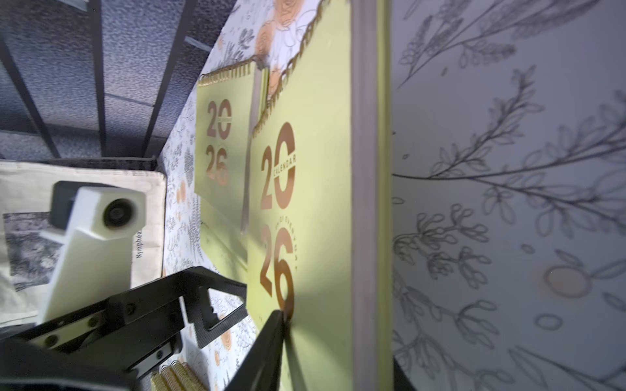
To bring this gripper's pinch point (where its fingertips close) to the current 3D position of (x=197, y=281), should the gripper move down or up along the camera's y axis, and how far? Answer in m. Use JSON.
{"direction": "down", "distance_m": 0.020}

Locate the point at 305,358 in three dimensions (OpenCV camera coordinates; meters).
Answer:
(-0.003, 0.050, 0.073)

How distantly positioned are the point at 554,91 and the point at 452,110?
28mm

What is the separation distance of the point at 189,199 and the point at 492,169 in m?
0.415

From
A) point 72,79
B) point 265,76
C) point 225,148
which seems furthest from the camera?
point 72,79

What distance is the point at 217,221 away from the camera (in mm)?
267

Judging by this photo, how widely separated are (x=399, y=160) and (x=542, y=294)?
0.214ft

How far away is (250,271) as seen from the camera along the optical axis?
167 mm

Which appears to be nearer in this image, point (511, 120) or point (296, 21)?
point (511, 120)

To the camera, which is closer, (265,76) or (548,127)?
(548,127)

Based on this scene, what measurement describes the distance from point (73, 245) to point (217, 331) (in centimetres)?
11.7

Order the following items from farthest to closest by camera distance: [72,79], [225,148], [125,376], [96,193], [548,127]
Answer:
[72,79]
[225,148]
[96,193]
[125,376]
[548,127]

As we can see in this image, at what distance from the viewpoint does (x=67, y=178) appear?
438 mm

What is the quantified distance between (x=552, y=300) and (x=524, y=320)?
11 mm

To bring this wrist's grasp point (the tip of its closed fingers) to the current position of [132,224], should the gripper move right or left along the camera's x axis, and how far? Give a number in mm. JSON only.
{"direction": "left", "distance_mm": 133}

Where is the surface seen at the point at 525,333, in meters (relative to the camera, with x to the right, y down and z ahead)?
(0.071, 0.043, 0.074)

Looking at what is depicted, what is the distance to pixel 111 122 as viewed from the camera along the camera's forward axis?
480 mm

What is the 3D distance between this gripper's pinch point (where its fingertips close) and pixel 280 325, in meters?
0.017

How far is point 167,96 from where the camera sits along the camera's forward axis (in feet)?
1.413

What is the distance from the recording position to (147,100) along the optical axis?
43.4 centimetres

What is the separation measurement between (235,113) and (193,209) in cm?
23.0

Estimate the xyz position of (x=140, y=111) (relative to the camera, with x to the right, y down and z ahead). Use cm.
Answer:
(-37.1, -16.9, 46.2)

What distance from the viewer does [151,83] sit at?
0.395 meters

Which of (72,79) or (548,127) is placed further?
(72,79)

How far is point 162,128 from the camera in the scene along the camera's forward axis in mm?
530

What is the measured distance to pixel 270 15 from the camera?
17.7 cm

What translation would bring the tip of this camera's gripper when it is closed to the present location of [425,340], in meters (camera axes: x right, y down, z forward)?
(0.048, 0.009, 0.002)
